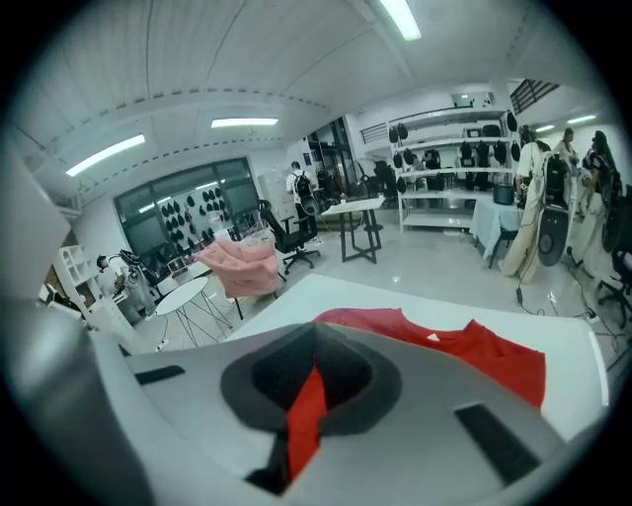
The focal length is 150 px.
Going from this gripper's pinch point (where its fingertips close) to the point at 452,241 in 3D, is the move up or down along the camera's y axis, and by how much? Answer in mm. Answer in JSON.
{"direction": "up", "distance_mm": 188}

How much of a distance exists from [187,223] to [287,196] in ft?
8.930

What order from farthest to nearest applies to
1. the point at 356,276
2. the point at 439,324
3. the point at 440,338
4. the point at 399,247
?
the point at 399,247, the point at 356,276, the point at 439,324, the point at 440,338

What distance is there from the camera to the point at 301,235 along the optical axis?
83.47 inches

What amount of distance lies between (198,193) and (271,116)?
2.511 m

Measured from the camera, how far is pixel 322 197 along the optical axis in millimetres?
5347

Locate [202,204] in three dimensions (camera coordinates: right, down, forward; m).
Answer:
(-2.827, -1.185, 3.182)

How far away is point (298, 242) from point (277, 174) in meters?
2.631

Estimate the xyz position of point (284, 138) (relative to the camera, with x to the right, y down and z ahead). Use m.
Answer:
(-0.847, -3.219, 3.662)

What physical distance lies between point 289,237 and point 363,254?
1096 mm

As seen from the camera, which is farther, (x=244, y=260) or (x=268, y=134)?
(x=268, y=134)

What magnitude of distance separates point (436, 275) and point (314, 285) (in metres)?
1.581

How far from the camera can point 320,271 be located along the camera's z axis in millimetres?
2046

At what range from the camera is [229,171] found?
351.9 centimetres

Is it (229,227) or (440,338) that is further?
(229,227)

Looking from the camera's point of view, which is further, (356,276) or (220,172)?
(220,172)

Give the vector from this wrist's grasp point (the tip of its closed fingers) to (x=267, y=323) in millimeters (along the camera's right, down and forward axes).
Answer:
(-111, 130, 236)

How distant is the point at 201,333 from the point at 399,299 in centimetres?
201.6

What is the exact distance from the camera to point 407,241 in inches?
83.99

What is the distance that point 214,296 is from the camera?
6.774 ft

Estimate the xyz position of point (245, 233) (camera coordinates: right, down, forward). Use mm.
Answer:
(-1944, -479, 3971)

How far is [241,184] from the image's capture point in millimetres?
3788

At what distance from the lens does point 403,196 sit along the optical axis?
2.233 metres

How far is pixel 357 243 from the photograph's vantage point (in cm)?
255.0

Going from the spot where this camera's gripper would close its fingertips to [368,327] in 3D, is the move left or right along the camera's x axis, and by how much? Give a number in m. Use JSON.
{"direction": "right", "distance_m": 0.107}

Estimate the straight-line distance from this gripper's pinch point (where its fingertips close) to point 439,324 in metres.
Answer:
0.282

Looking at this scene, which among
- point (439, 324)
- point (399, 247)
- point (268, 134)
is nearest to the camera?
point (439, 324)
